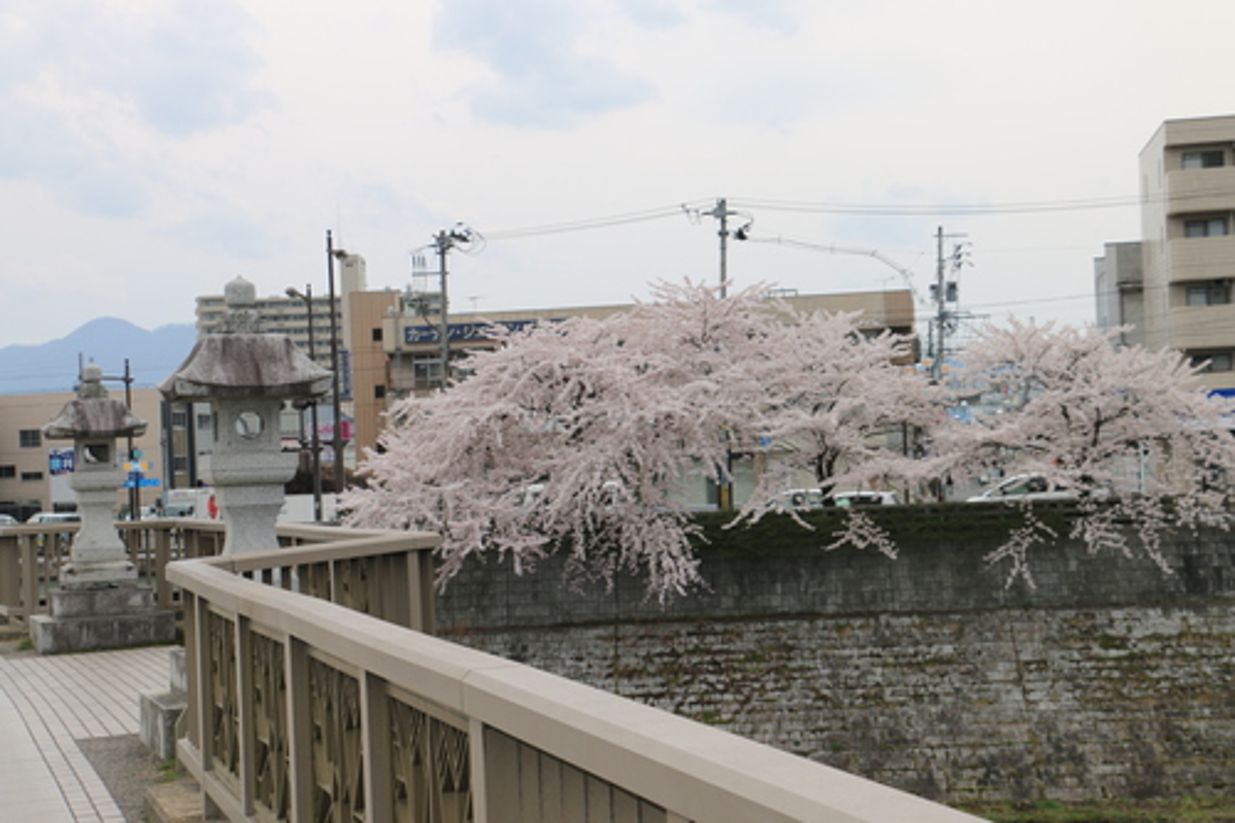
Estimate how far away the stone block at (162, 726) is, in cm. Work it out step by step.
Edge pixels: (162, 692), (162, 760)
Real size: about 39.3 cm
Size in pixels = 760 - 692 = 68 px
Focal length: about 1260 px
Depth = focal length * real size / size in pixels = 1260 * 39.3 / 68 = 728.2 cm
